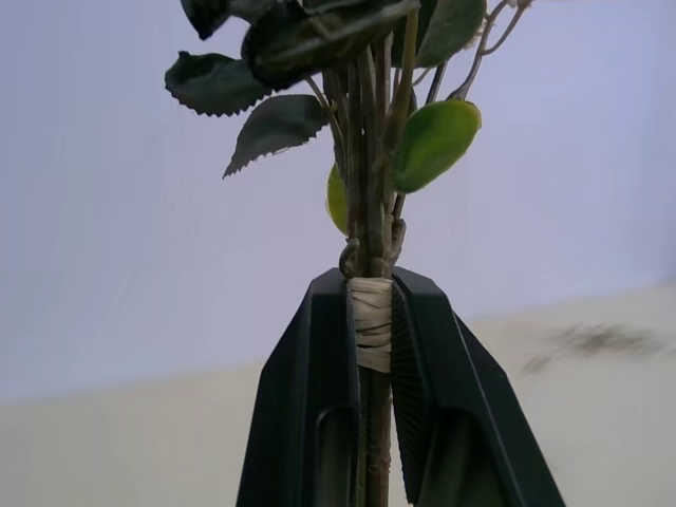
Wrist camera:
- How far into the scene is the larger bouquet located at (x=369, y=210), counting from the camera? [inches]
= 4
- Camera-to-point at (x=443, y=18) range? [inches]
= 3
- Work out how far the point at (x=367, y=257) is from the camera's viewpoint. [inches]
= 4
- Say the depth of the point at (x=351, y=114). [inches]
= 4
- What's the camera's distance to the point at (x=428, y=48)? [inches]
= 4
- i need the depth for the point at (x=388, y=61)
[inches]
= 3
- Find the distance between the point at (x=361, y=50) and the camera. [inches]
= 3
- Is the point at (x=357, y=316) at less than 2 inches from the camera? Yes or no?
= No
